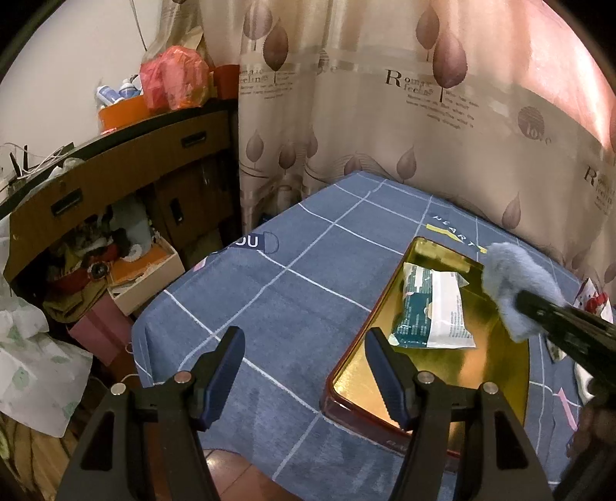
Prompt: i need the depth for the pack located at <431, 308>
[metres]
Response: Roughly 0.209 meters.

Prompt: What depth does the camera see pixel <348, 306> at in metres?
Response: Roughly 0.256 meters.

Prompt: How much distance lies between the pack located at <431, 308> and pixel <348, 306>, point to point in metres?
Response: Roughly 0.091 meters.

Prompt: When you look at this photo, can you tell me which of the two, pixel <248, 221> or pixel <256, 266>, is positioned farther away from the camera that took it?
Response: Pixel <248, 221>.

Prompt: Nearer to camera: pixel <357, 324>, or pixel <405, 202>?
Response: Pixel <357, 324>.

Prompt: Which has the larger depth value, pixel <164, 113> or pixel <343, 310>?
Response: Pixel <164, 113>.

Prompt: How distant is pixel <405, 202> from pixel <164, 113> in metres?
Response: Roughly 0.675 meters.

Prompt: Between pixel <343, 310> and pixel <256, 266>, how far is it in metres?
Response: Roughly 0.121 meters.

